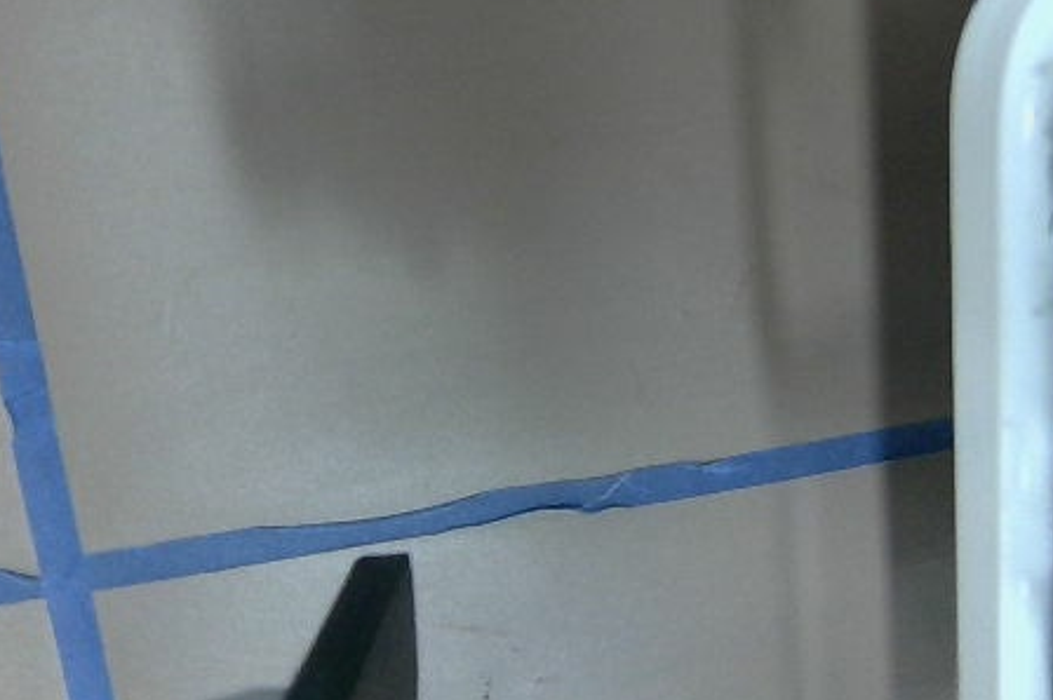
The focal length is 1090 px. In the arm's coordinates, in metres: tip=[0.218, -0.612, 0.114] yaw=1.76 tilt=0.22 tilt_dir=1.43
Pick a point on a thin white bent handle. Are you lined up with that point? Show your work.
Thin white bent handle: pixel (1007, 327)
Spot straight below the gripper: (580, 338)
Error right in the image ≈ 0.035 m
Error up in the image ≈ 0.042 m
Image right, in the arm's axes = (cos(yaw), sin(yaw)) = (cos(1.76), sin(1.76)) = (-0.188, 0.982)
Image up, in the arm's axes = (-sin(yaw), cos(yaw)) = (-0.982, -0.188)
Move = error right · image right + error up · image up = 0.035 · (-0.188, 0.982) + 0.042 · (-0.982, -0.188) = (-0.048, 0.026) m
Goal = tip + move = (0.218, -0.612) + (-0.048, 0.026) = (0.170, -0.586) m
Length of the move = √((-0.048)² + 0.026²) = 0.055 m
Lined up (within 0.02 m)? 0.055 ≥ 0.02, so no
